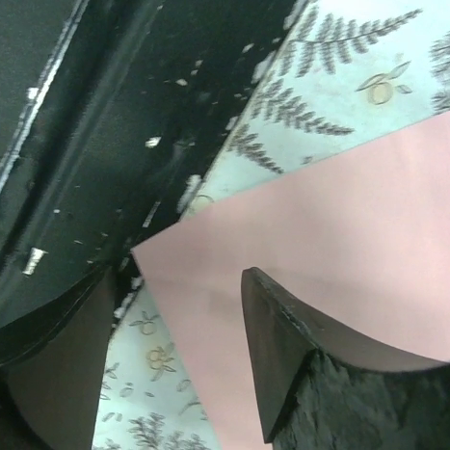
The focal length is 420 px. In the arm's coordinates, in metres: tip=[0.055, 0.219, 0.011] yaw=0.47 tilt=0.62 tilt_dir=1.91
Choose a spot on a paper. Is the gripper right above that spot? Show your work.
Paper: pixel (418, 234)
Going straight down, the gripper lands at: (176, 269)
Offset right in the image ≈ 0.094 m
Offset up in the image ≈ 0.011 m
Image right, in the arm's axes = (cos(yaw), sin(yaw)) = (cos(0.47), sin(0.47)) = (0.892, 0.453)
Image up, in the arm's axes = (-sin(yaw), cos(yaw)) = (-0.453, 0.892)
Move = offset right × image right + offset up × image up = 0.094 × (0.892, 0.453) + 0.011 × (-0.453, 0.892) = (0.079, 0.052) m
Goal = tip + move = (0.055, 0.219) + (0.079, 0.052) = (0.134, 0.271) m
Length of the move = √(0.079² + 0.052²) = 0.095 m
Lined up (within 0.02 m)? 0.095 ≥ 0.02, so no
